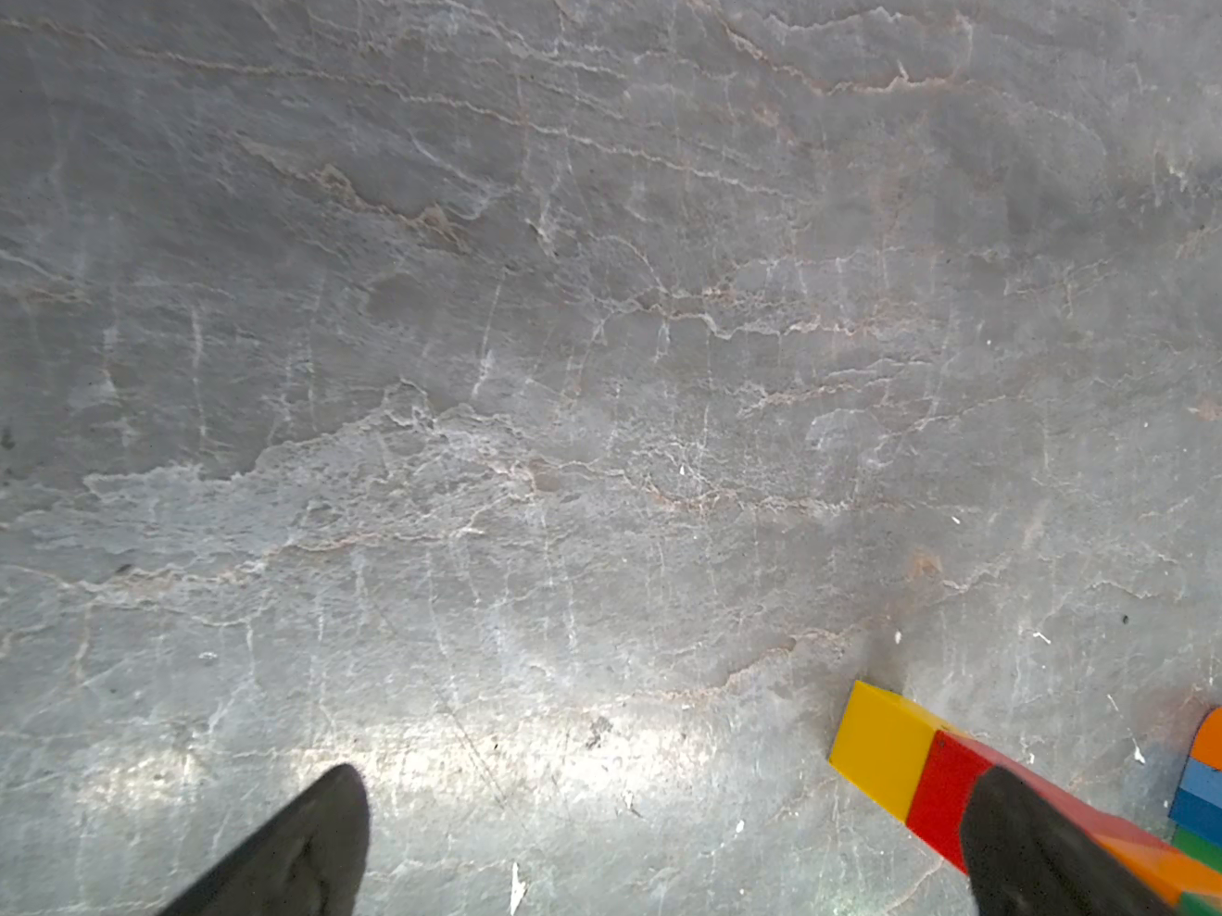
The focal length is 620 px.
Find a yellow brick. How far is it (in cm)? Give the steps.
Pixel: (890, 727)
Opposite edges: (860, 788), (907, 700)
Size in pixels = √((907 − 860)² + (788 − 700)²) = 100 px
True size ≈ 3.5 cm
Distance from the camera = focal length × true size / size in pixels = 620 × 3.5 / 100 = 21.7 cm
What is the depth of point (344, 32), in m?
0.145
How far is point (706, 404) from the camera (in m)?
0.200
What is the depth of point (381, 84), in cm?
14.9
